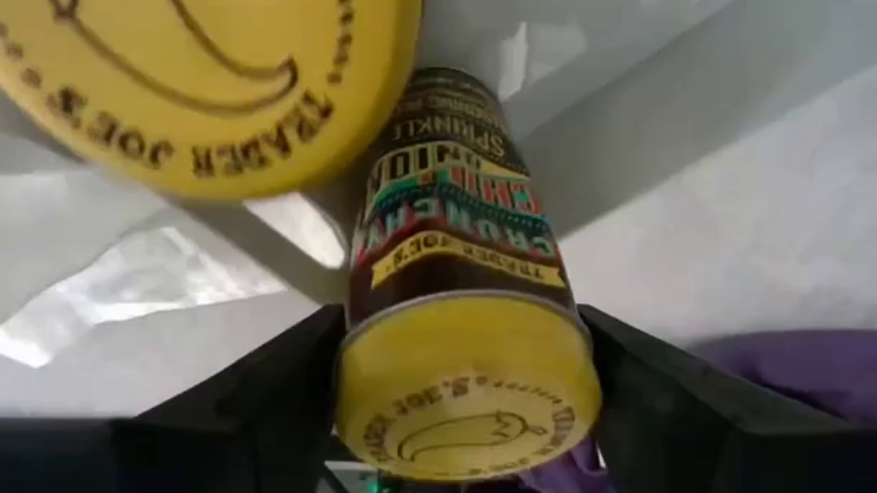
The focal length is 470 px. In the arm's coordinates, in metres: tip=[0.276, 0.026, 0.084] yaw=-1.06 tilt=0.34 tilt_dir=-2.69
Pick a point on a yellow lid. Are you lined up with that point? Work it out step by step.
Yellow lid: at (465, 360)
Going straight down, the gripper lands at: (449, 136)
Error right in the image ≈ -0.002 m
Error up in the image ≈ 0.024 m, ignoring height (the point only appears below the landing spot because of the viewpoint)
Image right, in the arm's axes = (cos(yaw), sin(yaw)) = (cos(-1.06), sin(-1.06)) = (0.489, -0.872)
Image up, in the arm's axes = (-sin(yaw), cos(yaw)) = (0.872, 0.489)
Move = error right · image right + error up · image up = -0.002 · (0.489, -0.872) + 0.024 · (0.872, 0.489) = (0.020, 0.013) m
Goal = tip + move = (0.276, 0.026) + (0.020, 0.013) = (0.296, 0.039) m
Distance to move = √(0.020² + 0.013²) = 0.024 m
Lined up (within 0.02 m)? 0.024 ≥ 0.02, so no
